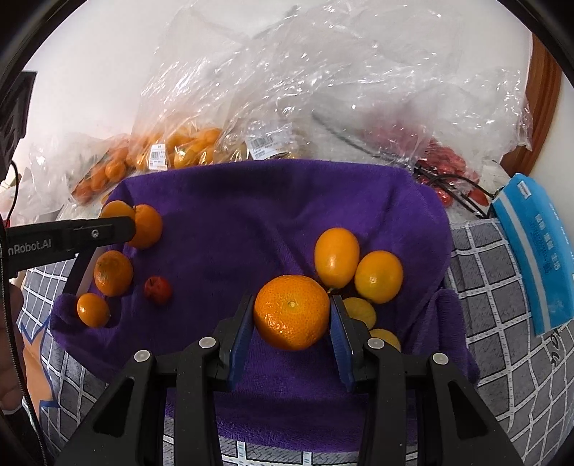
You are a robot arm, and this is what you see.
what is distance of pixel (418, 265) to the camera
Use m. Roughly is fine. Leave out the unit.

0.13

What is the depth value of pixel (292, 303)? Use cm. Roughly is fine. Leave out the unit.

10

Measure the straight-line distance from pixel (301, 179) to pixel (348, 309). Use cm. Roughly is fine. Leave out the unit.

12

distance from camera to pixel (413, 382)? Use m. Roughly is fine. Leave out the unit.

0.06

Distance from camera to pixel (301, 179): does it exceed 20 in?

No

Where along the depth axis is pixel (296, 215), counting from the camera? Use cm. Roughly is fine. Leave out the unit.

19

